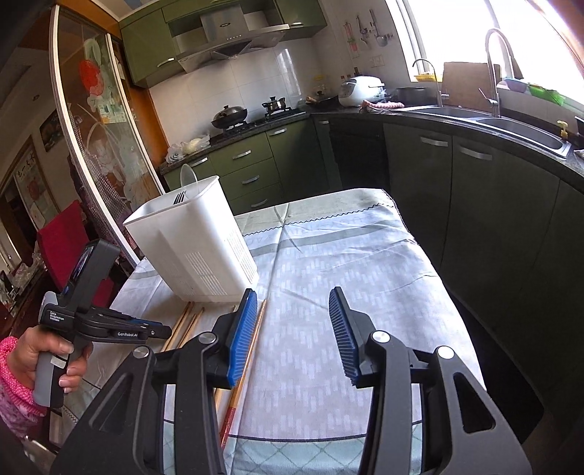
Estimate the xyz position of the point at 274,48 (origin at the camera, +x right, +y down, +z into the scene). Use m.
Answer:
(-0.152, -1.896, 1.600)

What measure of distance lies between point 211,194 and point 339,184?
160.3cm

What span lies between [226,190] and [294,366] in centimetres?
169.3

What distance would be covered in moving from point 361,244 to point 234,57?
2.106 metres

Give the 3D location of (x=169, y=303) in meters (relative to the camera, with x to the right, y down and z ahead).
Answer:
(-0.201, 0.104, 0.328)

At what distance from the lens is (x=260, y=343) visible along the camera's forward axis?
0.758 ft

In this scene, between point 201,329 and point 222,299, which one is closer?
point 201,329

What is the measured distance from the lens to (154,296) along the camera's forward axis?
0.357 meters

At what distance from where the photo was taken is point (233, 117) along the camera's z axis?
158.0 cm

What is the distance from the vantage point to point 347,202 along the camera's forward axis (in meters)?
0.429

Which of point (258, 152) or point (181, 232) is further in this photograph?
point (258, 152)

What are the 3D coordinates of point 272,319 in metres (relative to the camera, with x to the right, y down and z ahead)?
(-0.021, 0.092, 0.255)

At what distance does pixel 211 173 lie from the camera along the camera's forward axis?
161.4 cm

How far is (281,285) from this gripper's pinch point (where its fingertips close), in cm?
16.9

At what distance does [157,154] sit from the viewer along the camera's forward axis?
1.552m

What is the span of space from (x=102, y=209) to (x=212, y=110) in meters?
1.552

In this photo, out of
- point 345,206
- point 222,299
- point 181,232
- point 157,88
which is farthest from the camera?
point 157,88

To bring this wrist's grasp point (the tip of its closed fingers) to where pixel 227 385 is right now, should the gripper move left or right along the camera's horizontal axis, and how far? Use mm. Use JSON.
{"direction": "left", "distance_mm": 23}

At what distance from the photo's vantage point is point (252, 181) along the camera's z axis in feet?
5.705

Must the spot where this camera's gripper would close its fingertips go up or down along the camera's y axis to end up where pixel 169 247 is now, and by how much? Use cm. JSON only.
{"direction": "up", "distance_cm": 3.0}

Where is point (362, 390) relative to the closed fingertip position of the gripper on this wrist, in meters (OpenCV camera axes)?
(0.063, 0.095, 0.031)

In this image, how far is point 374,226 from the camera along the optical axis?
341mm

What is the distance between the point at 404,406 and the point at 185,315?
318 millimetres

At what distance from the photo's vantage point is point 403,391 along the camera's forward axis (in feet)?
0.162

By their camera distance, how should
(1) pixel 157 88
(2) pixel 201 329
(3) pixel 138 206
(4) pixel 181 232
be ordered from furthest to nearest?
1. (1) pixel 157 88
2. (3) pixel 138 206
3. (2) pixel 201 329
4. (4) pixel 181 232

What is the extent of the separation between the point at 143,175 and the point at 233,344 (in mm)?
1568

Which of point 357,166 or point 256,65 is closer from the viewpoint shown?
point 357,166
